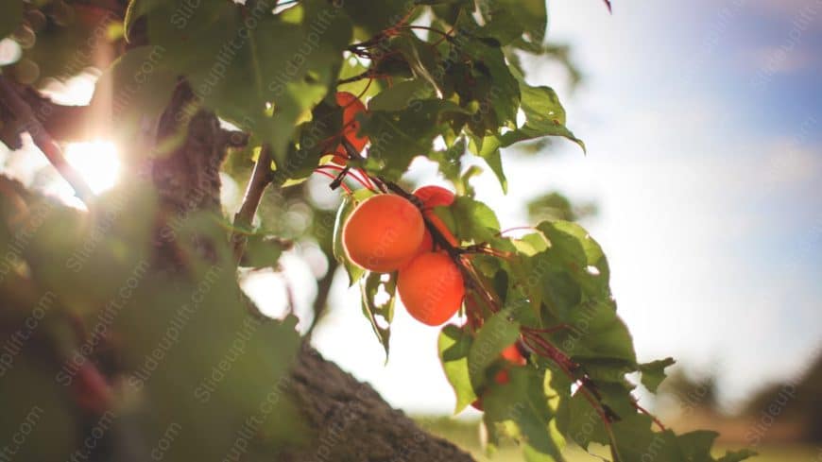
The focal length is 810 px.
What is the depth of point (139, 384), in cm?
25.3
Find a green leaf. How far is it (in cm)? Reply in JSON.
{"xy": [403, 134], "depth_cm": 43.9}
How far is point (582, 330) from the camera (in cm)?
43.0
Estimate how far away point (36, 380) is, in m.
0.258
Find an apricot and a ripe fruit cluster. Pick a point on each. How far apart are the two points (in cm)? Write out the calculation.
Apricot: pixel (383, 232), depth ≈ 44.8 cm
Ripe fruit cluster: pixel (408, 250), depth ≈ 46.1 cm
Gap across the image ≈ 1.7 cm
Depth gap = 46.1 - 44.8 = 1.3 cm
Total distance = √(gap across the image² + depth gap²) = √(1.7² + 1.3²) = 2.1 cm
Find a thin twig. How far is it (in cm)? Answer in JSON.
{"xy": [251, 201], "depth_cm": 49.0}
